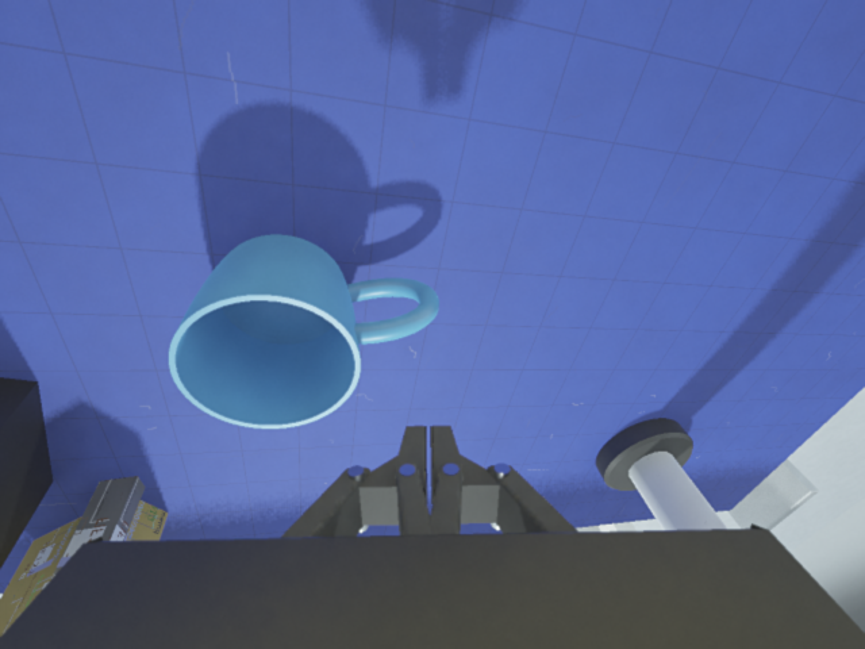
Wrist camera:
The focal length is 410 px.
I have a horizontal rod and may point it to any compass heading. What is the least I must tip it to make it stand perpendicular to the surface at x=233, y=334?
9 deg.

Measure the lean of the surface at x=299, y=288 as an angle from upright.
1 deg.

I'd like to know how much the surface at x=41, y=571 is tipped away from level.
90 deg.

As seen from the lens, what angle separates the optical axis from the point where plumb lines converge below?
39 deg.

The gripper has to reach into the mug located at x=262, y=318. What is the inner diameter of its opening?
0.073 m.

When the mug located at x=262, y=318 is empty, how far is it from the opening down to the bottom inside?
0.058 m.

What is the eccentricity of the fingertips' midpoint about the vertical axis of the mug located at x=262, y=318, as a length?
0.061 m.

